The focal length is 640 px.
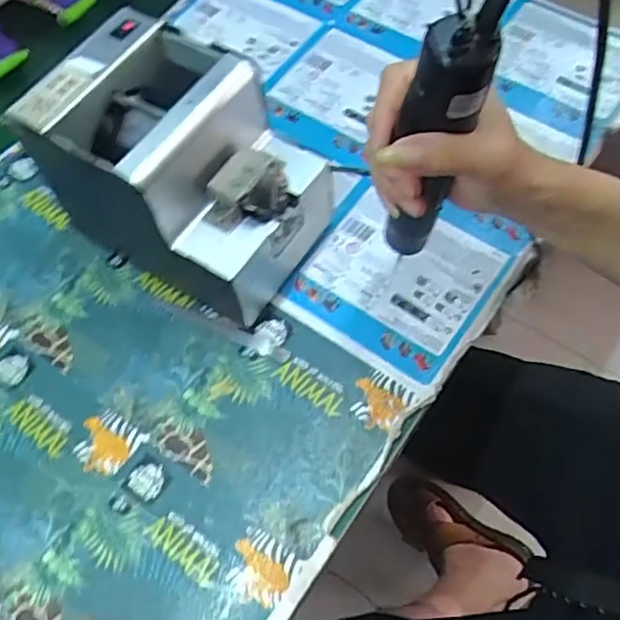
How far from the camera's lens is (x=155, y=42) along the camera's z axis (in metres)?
0.45

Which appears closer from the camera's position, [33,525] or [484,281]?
[33,525]

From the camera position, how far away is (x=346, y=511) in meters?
0.44

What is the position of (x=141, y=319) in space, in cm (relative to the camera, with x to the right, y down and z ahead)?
(-13.6, 0.7, 52.0)

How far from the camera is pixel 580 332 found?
4.041ft

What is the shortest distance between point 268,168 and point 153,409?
0.647ft

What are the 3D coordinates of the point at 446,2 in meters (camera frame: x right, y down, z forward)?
(0.144, -0.325, 0.676)

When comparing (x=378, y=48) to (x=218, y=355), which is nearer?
(x=218, y=355)

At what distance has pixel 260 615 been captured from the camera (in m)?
0.41

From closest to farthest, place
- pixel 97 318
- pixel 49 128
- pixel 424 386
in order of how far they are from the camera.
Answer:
pixel 49 128
pixel 424 386
pixel 97 318

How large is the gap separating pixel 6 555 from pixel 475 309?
14.84 inches

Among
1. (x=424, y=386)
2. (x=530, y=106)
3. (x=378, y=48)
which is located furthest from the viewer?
(x=378, y=48)

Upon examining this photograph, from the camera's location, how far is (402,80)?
35.5 centimetres

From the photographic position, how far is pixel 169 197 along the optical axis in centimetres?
45.0

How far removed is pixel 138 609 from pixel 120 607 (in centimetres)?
1.2

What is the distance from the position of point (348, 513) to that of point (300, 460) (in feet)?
0.16

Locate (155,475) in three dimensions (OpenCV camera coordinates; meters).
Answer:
(-0.110, 0.117, 0.459)

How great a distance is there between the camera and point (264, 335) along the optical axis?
501mm

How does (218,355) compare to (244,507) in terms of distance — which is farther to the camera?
(218,355)

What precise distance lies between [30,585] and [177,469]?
11.8 cm

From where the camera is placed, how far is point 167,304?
526mm

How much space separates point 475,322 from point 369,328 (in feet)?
0.27

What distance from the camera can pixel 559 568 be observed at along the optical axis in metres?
0.55
